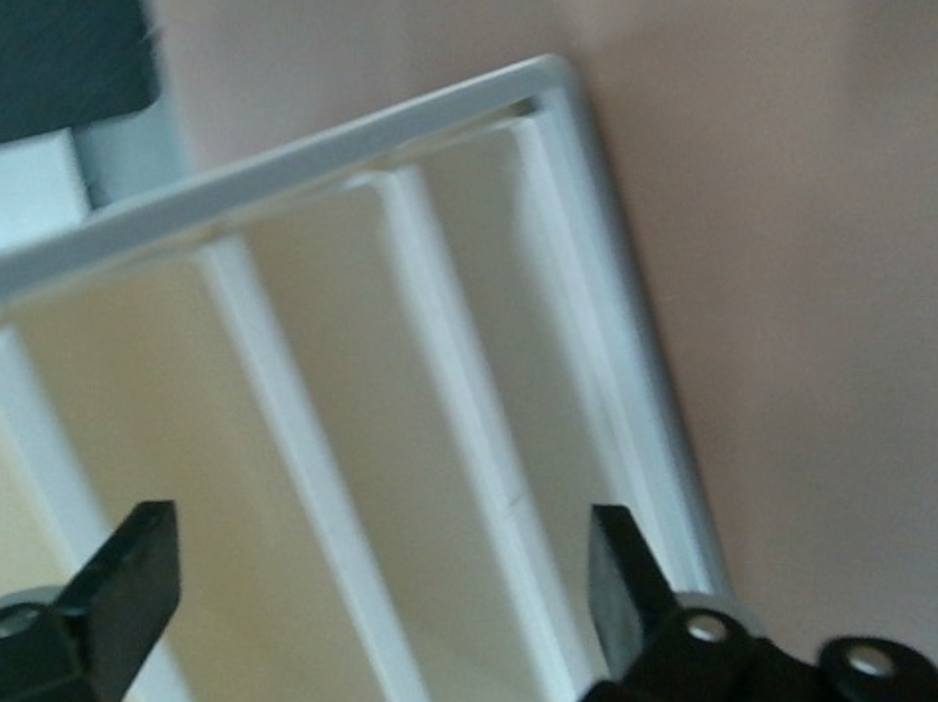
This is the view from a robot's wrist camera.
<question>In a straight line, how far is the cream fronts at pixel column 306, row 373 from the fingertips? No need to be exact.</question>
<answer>9 centimeters in a straight line.</answer>
